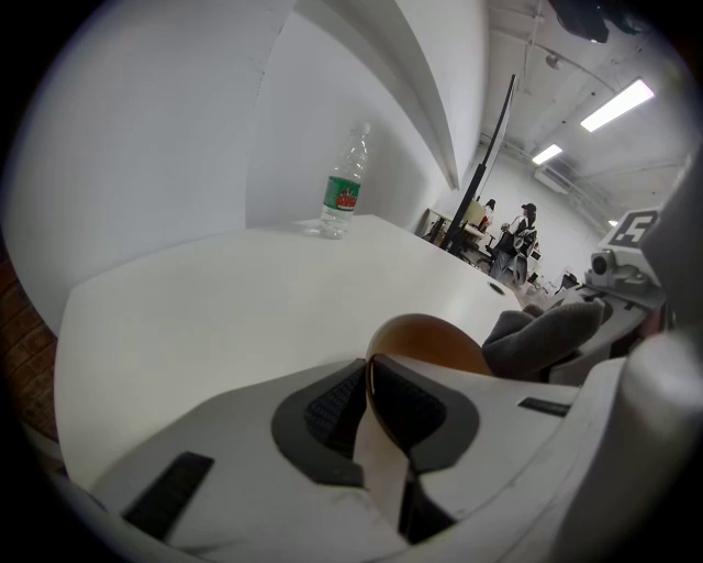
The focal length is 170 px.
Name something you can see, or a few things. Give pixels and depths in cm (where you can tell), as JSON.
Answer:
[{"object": "cloth", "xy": [545, 335]}, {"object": "bowl", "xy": [433, 341], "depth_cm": 14.8}]

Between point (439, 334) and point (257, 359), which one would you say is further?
point (439, 334)

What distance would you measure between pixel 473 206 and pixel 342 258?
2.537ft

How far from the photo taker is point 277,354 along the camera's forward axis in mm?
126

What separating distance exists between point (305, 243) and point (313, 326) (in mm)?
179

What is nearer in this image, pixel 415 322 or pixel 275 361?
pixel 275 361

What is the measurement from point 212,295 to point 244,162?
0.706 ft

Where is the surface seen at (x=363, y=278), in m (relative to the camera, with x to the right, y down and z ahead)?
(0.007, 0.003, 0.254)

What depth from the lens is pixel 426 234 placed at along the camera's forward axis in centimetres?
328.0

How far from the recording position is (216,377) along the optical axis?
0.303ft

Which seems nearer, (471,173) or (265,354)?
(265,354)

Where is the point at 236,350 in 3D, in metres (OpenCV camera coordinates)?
(-0.104, 0.063, 0.115)

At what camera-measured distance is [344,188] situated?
27.5 centimetres

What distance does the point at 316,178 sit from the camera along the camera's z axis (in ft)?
1.801

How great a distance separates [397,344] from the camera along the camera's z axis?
5.61 inches

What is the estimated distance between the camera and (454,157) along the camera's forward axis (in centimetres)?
154.4

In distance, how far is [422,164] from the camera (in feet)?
4.183

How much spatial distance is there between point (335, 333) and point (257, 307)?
0.285ft
